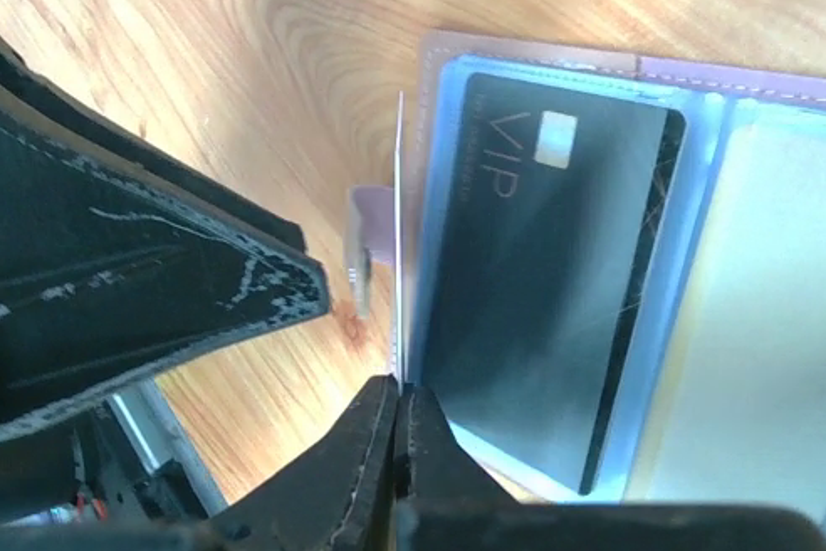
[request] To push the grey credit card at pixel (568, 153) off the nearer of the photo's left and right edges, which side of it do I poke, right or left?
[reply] left
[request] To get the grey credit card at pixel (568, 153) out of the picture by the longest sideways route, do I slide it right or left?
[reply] left
